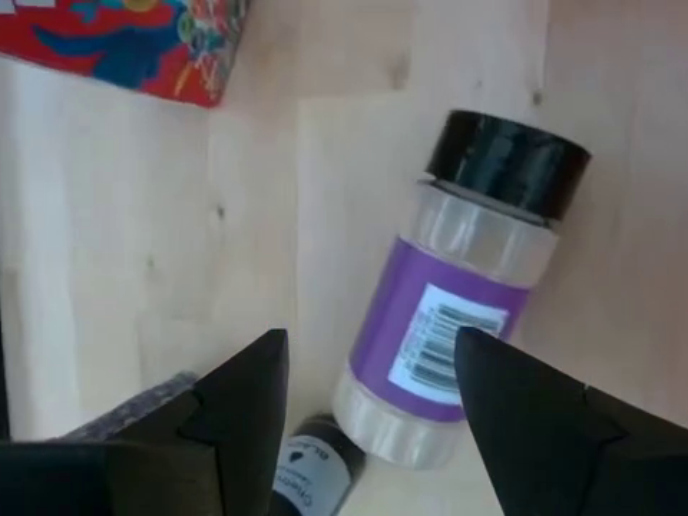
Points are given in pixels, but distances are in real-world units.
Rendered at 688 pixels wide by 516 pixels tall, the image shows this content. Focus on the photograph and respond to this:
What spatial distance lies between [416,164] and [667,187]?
8.2 cm

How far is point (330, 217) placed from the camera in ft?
0.639

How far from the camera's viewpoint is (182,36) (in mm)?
173

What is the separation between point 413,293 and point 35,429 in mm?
279

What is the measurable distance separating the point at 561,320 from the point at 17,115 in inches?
11.64

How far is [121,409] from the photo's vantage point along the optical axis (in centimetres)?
19.4

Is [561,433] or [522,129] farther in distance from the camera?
[522,129]

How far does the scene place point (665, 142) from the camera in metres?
0.151

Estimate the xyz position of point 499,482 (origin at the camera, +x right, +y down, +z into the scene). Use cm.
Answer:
(2.9, 4.2, 8.6)

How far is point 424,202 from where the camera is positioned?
0.134m

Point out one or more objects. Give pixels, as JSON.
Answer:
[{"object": "clear spice jar", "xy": [455, 310]}]

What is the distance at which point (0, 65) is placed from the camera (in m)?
0.255

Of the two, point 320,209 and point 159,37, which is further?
point 320,209

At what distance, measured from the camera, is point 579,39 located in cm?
15.7

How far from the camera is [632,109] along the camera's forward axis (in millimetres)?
153

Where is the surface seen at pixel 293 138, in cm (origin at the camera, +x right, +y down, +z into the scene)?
(-2.2, -5.1, 19.7)

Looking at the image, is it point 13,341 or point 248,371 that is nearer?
point 248,371
